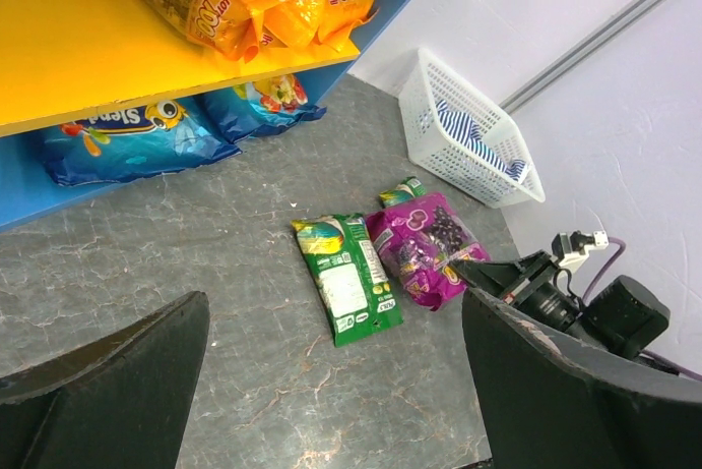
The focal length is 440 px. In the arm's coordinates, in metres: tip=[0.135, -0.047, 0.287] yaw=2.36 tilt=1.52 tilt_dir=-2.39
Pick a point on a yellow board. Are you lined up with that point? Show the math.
Yellow board: pixel (49, 61)
Going straight down, the gripper lands at: (111, 444)
Error right in the image: about -0.131 m
Error up in the image: about 0.195 m
Image right, in the arm's axes = (cos(yaw), sin(yaw)) = (cos(2.36), sin(2.36)) = (-0.710, 0.704)
Image up, in the arm's axes = (-sin(yaw), cos(yaw)) = (-0.704, -0.710)
Move = error right * image right + error up * image up = -0.131 * (-0.710, 0.704) + 0.195 * (-0.704, -0.710) = (-0.044, -0.231) m
Target = tip + move = (0.135, -0.047) + (-0.044, -0.231) = (0.091, -0.278) m
Length of the move = sqrt((-0.044)^2 + (-0.231)^2) = 0.235 m
Lined up (within 0.02 m)? 0.235 >= 0.02, so no
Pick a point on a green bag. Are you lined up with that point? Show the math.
Green bag: pixel (336, 248)
Going straight down, the gripper lands at: (111, 444)
Error right in the image: about 0.193 m
Error up in the image: about 0.248 m
Image right, in the arm's axes = (cos(yaw), sin(yaw)) = (cos(2.36), sin(2.36)) = (-0.710, 0.704)
Image up, in the arm's axes = (-sin(yaw), cos(yaw)) = (-0.704, -0.710)
Move = error right * image right + error up * image up = 0.193 * (-0.710, 0.704) + 0.248 * (-0.704, -0.710) = (-0.312, -0.040) m
Target = tip + move = (0.135, -0.047) + (-0.312, -0.040) = (-0.177, -0.087) m
Length of the move = sqrt((-0.312)^2 + (-0.040)^2) = 0.315 m
Lined up (within 0.02 m)? 0.315 >= 0.02, so no
